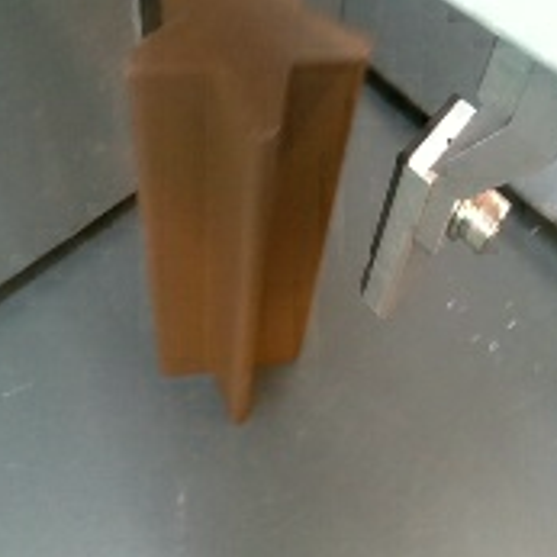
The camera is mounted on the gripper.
- Find the real distance, not the image one, between the spot at pixel (519,1) and the spot at pixel (387,439). No need to be exact.
- Best guess: 0.13 m.
- How far from the camera would you say the spot at pixel (465,91) is? No need to be exact.
- Somewhere near 0.24 m.
- Any idea how far the spot at pixel (114,281) is from the spot at pixel (210,391)? No need to be exact.
- ~0.05 m
- Which of the spot at pixel (519,1) and the spot at pixel (210,391) is the camera farther from?
- The farther one is the spot at pixel (210,391).
- How far back from the lens is the spot at pixel (114,281)? No need to be exact.
- 0.20 m.
- Does the spot at pixel (529,494) sit beyond the 0.4 m mark from the camera? Reply YES or NO.
- NO
- From the camera, how far is the spot at pixel (387,439)? No need to be exact.
- It's roughly 0.18 m from the lens.
